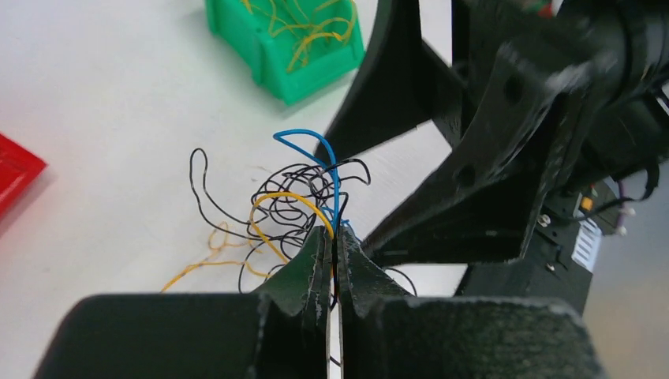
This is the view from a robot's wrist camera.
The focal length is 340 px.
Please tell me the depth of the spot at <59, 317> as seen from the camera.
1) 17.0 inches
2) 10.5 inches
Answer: 2
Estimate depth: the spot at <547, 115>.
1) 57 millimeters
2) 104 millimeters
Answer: 2
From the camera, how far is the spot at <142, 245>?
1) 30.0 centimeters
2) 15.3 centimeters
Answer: 1
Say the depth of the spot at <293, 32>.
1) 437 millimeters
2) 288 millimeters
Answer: 1
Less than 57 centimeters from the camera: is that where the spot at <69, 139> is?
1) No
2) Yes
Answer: 2
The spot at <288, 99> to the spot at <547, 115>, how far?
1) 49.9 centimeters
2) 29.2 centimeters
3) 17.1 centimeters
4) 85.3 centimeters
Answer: 2
